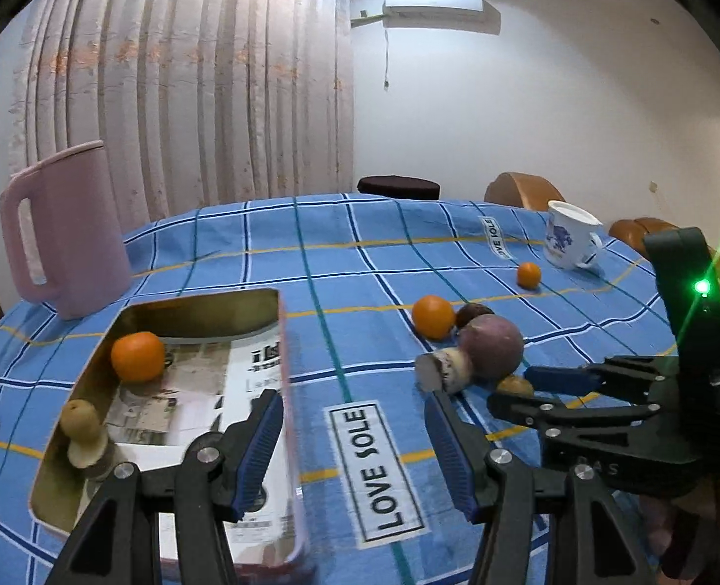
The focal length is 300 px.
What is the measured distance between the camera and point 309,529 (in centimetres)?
11.4

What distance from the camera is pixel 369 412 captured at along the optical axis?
0.184 m

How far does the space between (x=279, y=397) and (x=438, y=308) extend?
174mm

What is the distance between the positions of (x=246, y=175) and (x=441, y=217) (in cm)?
117.5

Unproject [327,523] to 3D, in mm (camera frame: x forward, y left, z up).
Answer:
(118, 15, -114)

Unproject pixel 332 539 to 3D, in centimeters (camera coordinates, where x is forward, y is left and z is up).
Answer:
(11.0, 1.3, -11.9)

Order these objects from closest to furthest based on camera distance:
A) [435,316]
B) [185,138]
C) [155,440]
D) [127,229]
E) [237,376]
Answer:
[155,440] → [237,376] → [435,316] → [127,229] → [185,138]

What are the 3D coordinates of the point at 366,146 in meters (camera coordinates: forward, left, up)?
(2.486, -0.066, 1.313)

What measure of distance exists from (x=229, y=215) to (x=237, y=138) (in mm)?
1073

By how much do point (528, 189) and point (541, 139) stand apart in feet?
4.128

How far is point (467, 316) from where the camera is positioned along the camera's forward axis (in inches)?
9.62

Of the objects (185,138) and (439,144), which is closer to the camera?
(185,138)

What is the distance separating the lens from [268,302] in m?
0.235

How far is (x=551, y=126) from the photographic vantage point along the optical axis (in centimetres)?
189.2

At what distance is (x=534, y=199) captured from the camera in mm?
1242

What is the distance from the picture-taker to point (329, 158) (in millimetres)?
2162

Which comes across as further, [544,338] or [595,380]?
[544,338]

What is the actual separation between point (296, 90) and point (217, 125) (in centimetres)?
73.0

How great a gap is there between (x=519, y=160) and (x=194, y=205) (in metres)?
2.429

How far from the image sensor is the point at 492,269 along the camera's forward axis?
39.5 centimetres

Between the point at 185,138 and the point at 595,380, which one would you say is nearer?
the point at 595,380

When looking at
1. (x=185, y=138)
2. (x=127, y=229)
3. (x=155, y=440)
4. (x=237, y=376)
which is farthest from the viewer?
(x=185, y=138)

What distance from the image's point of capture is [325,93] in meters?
1.871
